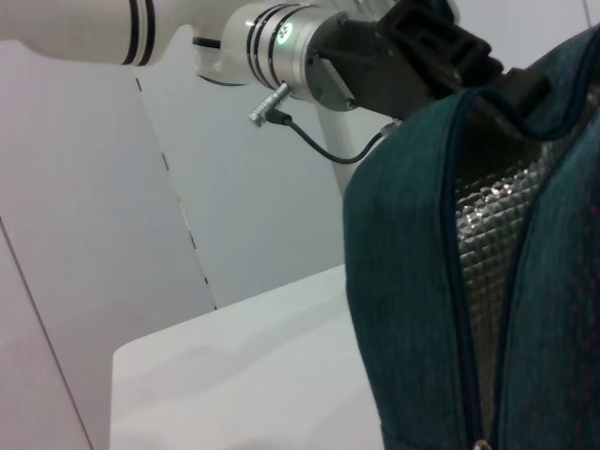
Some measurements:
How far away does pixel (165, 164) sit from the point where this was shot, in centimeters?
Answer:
136.3 cm
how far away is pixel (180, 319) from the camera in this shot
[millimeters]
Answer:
1419 mm
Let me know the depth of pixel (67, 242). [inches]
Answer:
53.4 in
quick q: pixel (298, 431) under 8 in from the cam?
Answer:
no
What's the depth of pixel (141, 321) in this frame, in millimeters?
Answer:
1404 mm
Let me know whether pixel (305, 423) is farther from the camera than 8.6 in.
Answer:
yes
